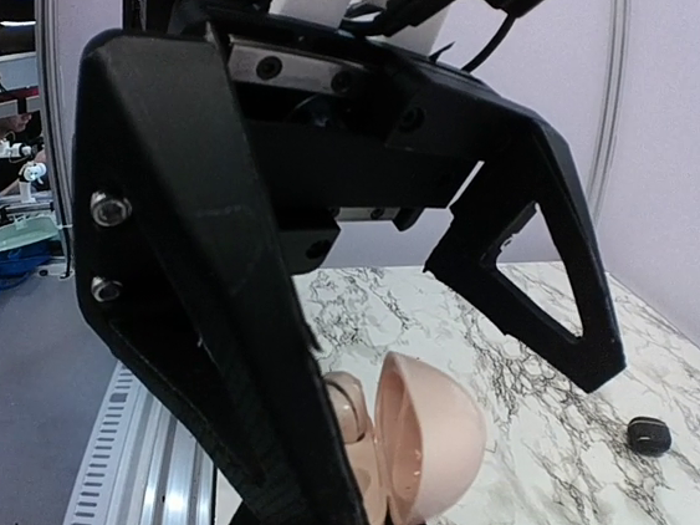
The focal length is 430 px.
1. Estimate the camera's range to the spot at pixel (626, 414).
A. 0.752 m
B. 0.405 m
B
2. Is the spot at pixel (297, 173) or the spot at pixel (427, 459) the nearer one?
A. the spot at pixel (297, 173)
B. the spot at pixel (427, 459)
B
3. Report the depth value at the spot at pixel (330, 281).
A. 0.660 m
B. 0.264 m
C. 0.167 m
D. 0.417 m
A
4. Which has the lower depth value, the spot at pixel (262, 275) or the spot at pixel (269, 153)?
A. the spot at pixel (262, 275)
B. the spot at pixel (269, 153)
A
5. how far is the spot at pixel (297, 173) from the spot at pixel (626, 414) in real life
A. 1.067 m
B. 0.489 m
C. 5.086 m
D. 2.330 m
B
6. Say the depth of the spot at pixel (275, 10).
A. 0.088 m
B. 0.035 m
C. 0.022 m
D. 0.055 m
A
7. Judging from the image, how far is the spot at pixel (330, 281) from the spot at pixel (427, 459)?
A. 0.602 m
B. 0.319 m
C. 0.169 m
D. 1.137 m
A
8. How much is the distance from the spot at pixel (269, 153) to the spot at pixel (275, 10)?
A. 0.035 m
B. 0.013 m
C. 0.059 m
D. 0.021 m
A
